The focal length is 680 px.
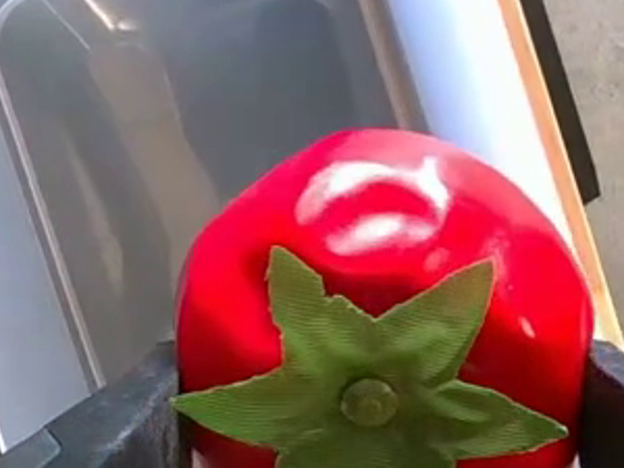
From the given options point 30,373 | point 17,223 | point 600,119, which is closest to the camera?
point 30,373

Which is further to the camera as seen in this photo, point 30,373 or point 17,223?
point 17,223

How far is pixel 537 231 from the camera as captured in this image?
3.83 inches

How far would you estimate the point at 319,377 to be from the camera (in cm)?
8.5

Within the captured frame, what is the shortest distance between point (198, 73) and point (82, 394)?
0.108m

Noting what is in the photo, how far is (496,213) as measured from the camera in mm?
96

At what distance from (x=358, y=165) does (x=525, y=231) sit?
0.026 metres

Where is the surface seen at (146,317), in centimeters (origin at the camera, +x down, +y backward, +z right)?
(2.7, -21.7, -5.3)

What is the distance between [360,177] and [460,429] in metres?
0.037

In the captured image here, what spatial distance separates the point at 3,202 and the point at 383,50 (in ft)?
0.415

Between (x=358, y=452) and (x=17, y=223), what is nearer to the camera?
(x=358, y=452)

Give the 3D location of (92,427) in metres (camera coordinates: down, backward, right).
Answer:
(0.021, -0.074, -0.024)

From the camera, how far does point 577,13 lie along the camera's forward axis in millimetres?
1133

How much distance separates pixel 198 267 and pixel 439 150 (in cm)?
4.1

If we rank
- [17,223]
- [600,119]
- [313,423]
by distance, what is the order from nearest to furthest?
[313,423], [17,223], [600,119]

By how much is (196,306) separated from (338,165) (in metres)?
0.029

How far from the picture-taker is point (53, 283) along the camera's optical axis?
0.216m

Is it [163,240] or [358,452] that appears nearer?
[358,452]

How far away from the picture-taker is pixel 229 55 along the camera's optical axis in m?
0.218

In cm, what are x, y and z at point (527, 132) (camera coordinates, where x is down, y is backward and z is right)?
(-2.2, -14.8, 4.8)

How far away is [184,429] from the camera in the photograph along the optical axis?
90mm

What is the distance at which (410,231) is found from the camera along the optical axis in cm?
9.0

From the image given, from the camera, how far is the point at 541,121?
0.493 ft
